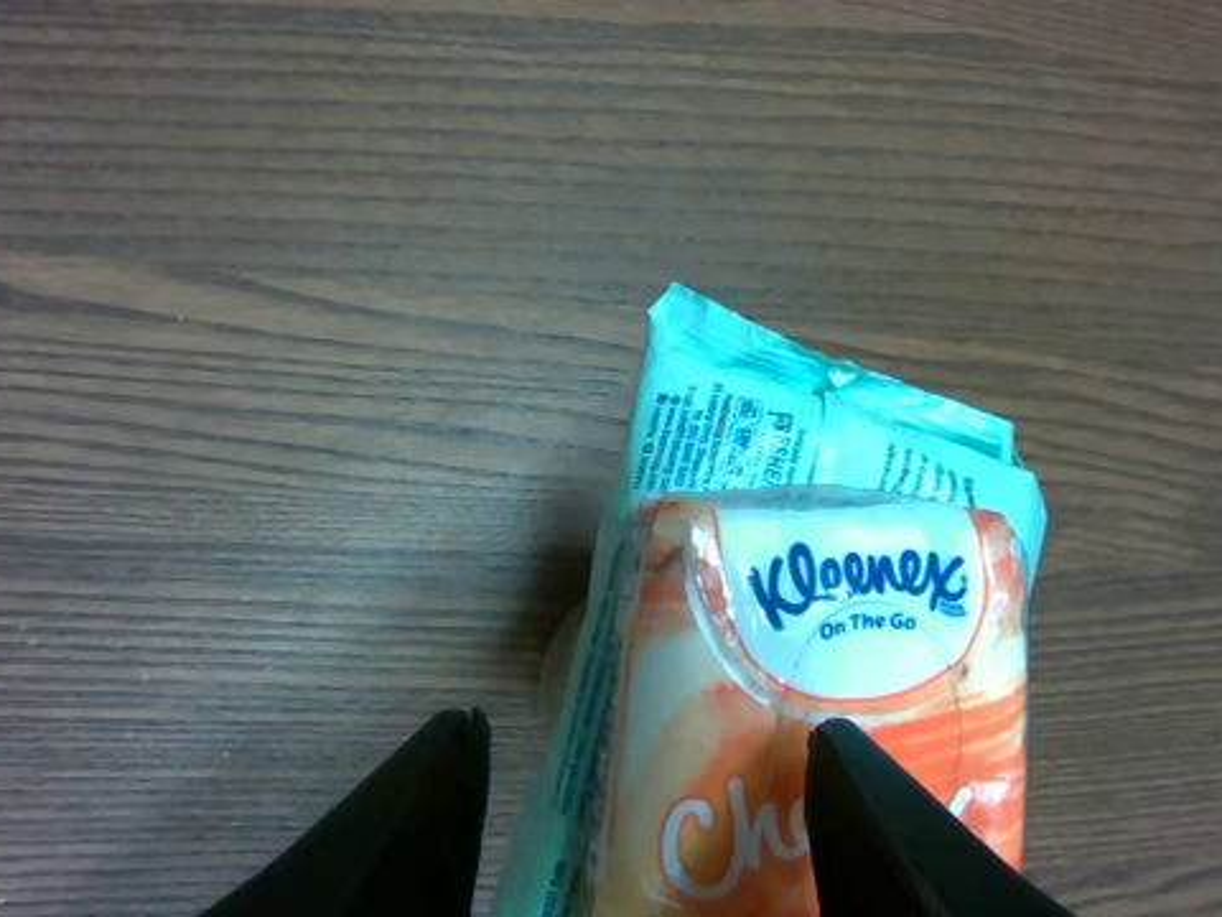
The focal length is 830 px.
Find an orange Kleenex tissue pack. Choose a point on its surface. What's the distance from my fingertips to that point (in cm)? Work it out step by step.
Where the fingertips would meet: pixel (650, 759), depth ≈ 9.5 cm
Orange Kleenex tissue pack: pixel (821, 538), depth ≈ 10.5 cm
Ahead = object depth − fingertip depth = 10.5 − 9.5 = 1.0 cm
Right of the fingertips ≈ 2.2 cm
Down from the fingertips ≈ -2.4 cm
Distance = √(ahead² + right² + down²) = √(1.0² + 2.2² + (-2.4)²) = 3.4 cm
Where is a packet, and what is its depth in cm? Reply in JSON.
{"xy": [757, 416], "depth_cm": 13.5}
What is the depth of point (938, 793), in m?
0.105
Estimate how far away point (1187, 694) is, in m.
0.266
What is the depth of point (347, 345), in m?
0.224
